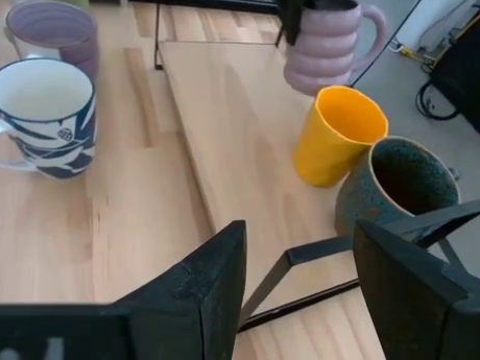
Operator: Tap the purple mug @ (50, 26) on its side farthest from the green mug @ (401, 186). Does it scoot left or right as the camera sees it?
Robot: right
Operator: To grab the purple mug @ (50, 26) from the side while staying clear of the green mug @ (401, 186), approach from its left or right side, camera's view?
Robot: left
